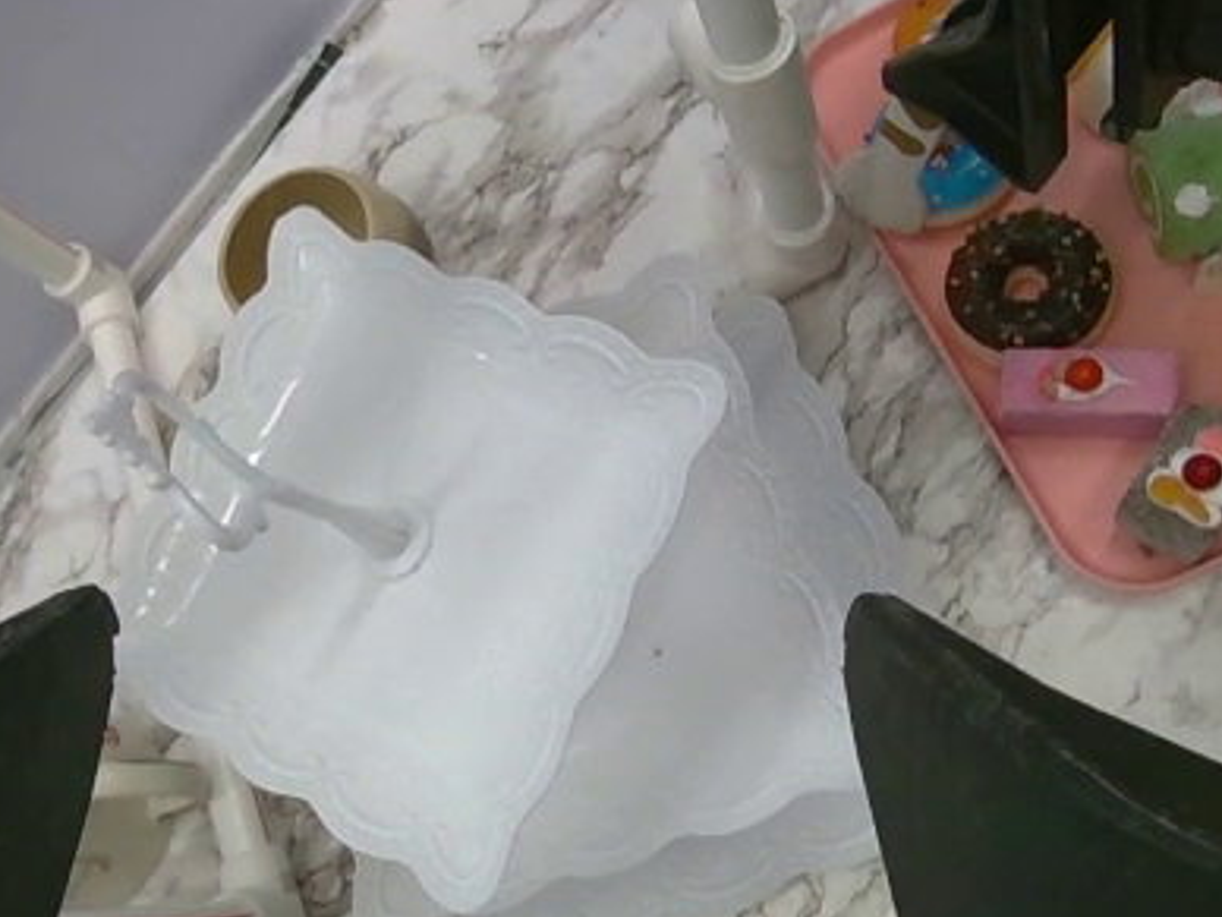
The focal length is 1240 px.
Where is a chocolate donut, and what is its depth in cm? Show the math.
Position in the image: (1031, 272)
Edge pixels: (945, 284), (1108, 275)
Size in the image = sqrt((1108 - 945)**2 + (284 - 275)**2) = 163 px
Actual size ~ 6.5 cm
Depth = focal length * actual size / size in the image = 1240 * 6.5 / 163 = 49.4 cm
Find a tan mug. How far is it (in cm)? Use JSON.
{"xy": [357, 193], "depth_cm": 59.0}
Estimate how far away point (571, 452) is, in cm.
32.0
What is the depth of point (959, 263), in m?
0.536
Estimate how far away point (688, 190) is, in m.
0.626
